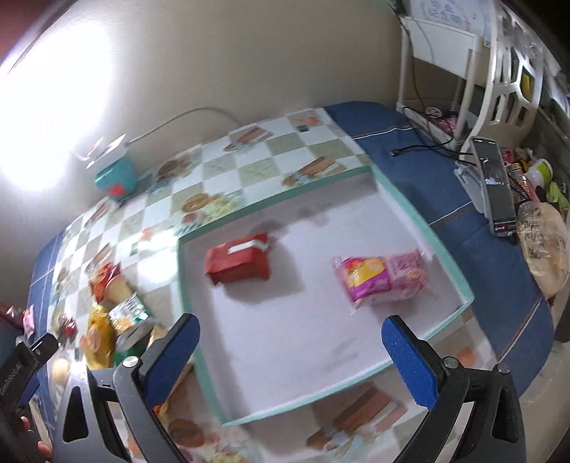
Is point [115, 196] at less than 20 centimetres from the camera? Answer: No
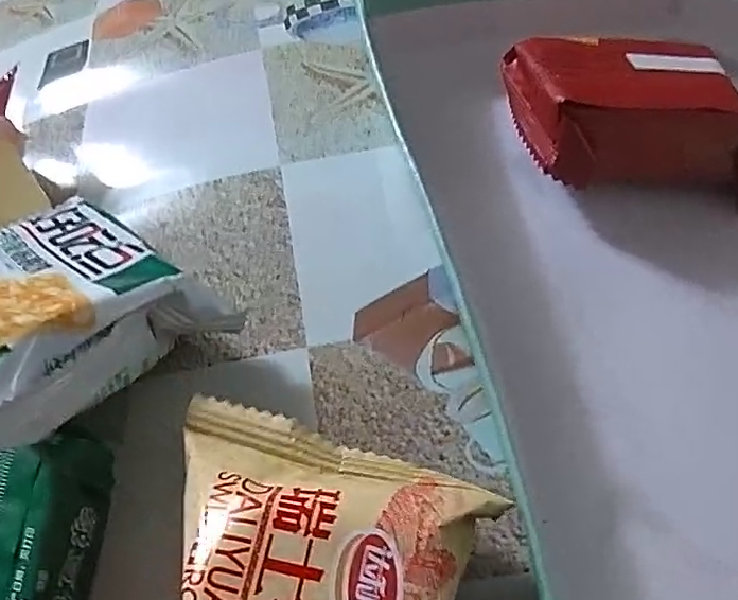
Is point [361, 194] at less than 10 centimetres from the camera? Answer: No
